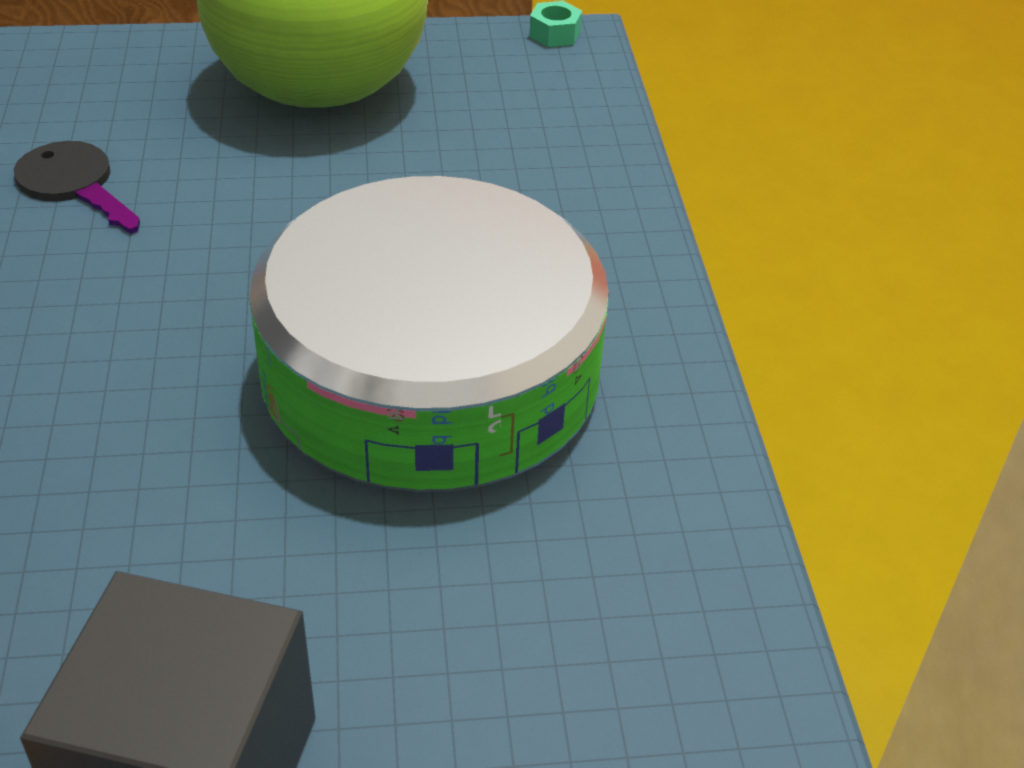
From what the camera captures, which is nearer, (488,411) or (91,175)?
(488,411)

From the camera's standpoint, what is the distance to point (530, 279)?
31.6cm

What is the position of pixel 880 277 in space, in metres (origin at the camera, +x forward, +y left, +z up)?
(1.646, -0.451, 0.130)

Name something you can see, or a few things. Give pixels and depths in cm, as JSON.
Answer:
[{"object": "key", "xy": [72, 179], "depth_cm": 39.3}]

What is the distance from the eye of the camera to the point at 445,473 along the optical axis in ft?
0.997

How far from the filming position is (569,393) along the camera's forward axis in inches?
12.13

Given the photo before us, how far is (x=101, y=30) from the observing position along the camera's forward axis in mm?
462

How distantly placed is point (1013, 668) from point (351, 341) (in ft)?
1.719

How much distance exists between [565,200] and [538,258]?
3.21 inches

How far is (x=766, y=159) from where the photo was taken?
182.5 centimetres

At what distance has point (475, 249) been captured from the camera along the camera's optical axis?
12.74 inches

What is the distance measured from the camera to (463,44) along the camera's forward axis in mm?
463

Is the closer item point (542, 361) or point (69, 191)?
point (542, 361)

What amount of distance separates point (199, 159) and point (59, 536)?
0.488ft

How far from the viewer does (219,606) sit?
243 millimetres

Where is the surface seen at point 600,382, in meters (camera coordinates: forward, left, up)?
(0.342, -0.023, 0.000)

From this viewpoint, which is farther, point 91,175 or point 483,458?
point 91,175

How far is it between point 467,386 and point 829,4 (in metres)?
2.025
